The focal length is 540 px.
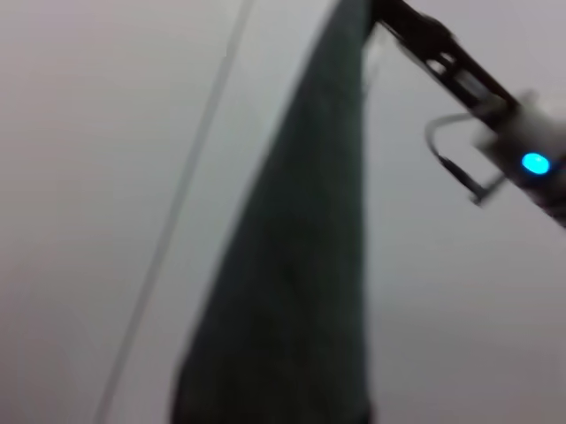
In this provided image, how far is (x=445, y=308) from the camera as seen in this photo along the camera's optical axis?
0.778 meters

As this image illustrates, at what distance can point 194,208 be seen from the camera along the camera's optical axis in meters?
0.586

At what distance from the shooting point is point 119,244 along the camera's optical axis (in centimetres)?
51.3

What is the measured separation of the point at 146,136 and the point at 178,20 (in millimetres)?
127

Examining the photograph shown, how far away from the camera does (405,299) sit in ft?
2.608

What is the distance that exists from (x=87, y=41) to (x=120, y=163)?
0.110 meters

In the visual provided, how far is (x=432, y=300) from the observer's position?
0.786 meters

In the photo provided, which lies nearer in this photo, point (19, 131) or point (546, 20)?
point (19, 131)

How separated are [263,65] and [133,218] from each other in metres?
0.266

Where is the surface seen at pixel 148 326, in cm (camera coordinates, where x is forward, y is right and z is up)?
(54.9, -13.1, -11.3)

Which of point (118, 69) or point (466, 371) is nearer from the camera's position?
point (118, 69)

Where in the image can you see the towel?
[301, 266]

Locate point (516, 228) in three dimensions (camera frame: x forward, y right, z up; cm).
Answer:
(78.9, 34.6, -1.9)

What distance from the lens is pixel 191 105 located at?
571mm

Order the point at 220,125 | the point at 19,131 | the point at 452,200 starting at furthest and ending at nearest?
the point at 452,200 → the point at 220,125 → the point at 19,131

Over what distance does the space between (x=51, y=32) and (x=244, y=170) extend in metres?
0.268

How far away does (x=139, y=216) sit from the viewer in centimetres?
52.7

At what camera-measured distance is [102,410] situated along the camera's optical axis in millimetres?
512
